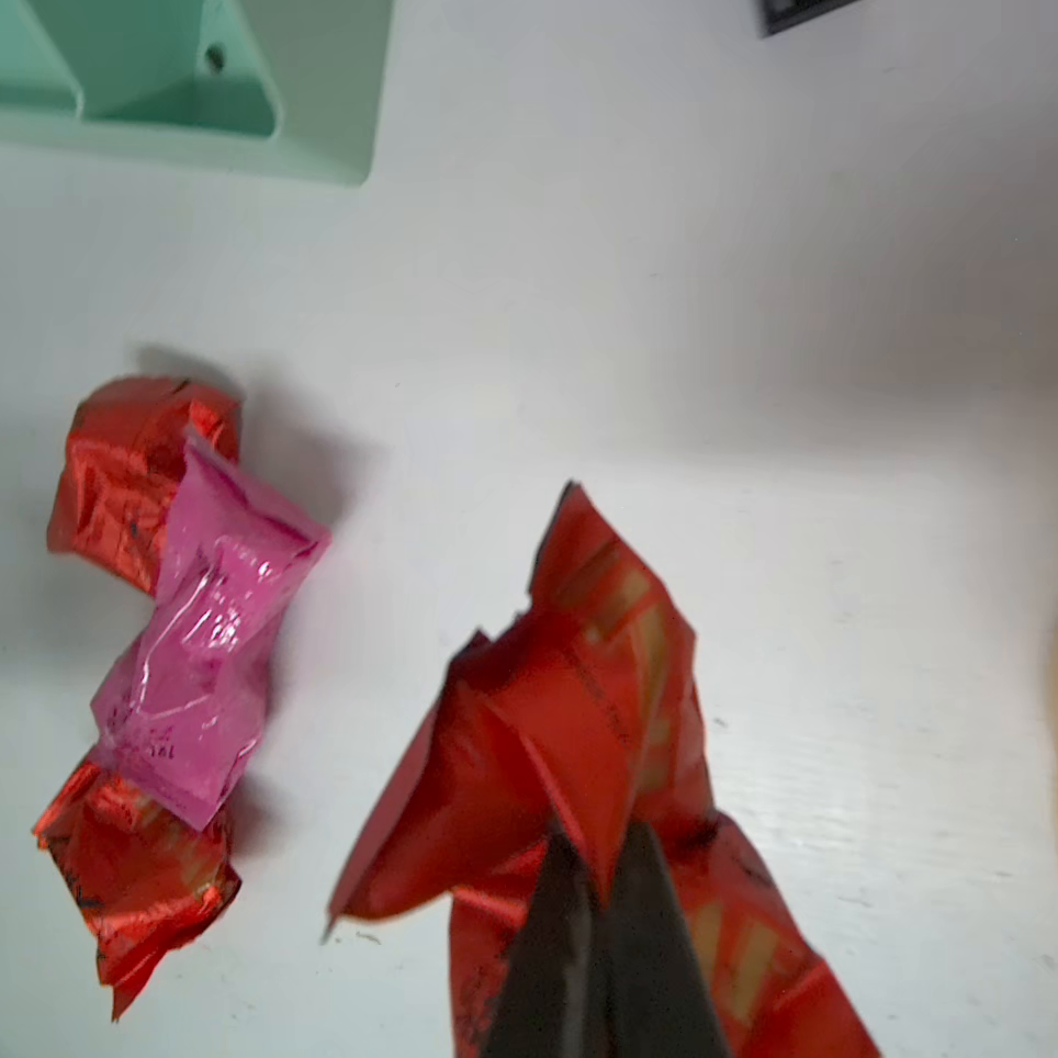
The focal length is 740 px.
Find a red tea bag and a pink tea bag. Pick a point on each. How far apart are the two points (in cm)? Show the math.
Red tea bag: pixel (122, 474), depth ~ 24.9 cm
Pink tea bag: pixel (180, 702), depth ~ 23.1 cm
Gap across the image ~ 7.2 cm
Depth gap = 24.9 - 23.1 = 1.8 cm
Distance = sqrt(gap across the image**2 + depth gap**2) = sqrt(7.2**2 + 1.8**2) = 7.4 cm
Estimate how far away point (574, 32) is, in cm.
22.1
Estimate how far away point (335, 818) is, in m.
0.26
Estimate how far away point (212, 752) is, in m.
0.24
